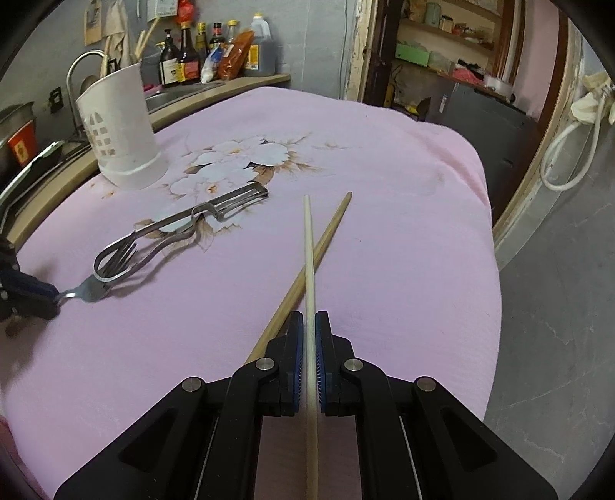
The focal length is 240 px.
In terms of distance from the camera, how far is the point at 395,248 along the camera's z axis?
15.8cm

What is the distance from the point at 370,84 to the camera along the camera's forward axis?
0.694m

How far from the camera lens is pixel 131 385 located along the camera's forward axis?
0.090 meters

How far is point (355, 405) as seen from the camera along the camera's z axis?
6.5 centimetres

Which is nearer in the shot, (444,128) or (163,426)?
(163,426)

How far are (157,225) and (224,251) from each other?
6.0 cm

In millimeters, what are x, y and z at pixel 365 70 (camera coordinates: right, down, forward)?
(197, -605, 574)

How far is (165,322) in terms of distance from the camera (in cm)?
11.7

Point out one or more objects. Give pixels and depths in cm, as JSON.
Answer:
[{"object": "flat metal peeler", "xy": [184, 227], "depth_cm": 16.1}, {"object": "pale wooden chopstick", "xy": [308, 250], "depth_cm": 15.1}]

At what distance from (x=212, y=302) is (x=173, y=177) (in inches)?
5.96

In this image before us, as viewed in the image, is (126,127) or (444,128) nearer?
(126,127)

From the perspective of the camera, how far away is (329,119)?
309mm

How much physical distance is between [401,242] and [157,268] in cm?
17.2

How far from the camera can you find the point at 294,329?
0.102 metres

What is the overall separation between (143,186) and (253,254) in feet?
0.525

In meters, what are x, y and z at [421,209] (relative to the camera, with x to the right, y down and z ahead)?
(0.102, -0.042, 0.188)

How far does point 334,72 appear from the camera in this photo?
23.40 inches

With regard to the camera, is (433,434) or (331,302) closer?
(433,434)
